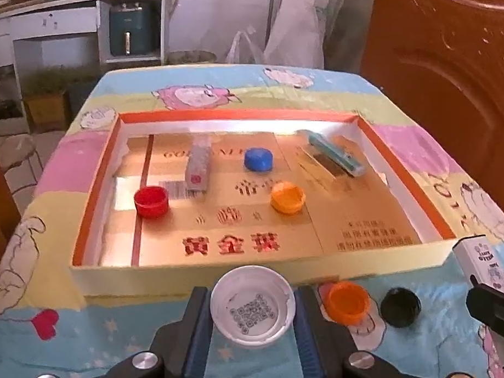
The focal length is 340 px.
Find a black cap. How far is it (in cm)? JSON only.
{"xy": [401, 306], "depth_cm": 22.3}
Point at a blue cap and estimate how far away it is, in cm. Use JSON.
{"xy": [259, 159], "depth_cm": 33.7}
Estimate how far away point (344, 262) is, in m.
0.233
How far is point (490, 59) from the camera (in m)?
0.549
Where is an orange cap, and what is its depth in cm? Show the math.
Pixel: (288, 197)
Opposite edges: (270, 193), (304, 204)
Size in the image = sqrt((304 - 270)^2 + (204 - 193)^2) = 36 px
Real size: about 3.1 cm
Distance from the camera = focal length * real size / size in the image = 340 * 3.1 / 36 = 29.3 cm
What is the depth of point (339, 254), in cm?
22.6
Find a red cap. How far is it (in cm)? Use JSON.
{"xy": [152, 202], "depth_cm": 28.2}
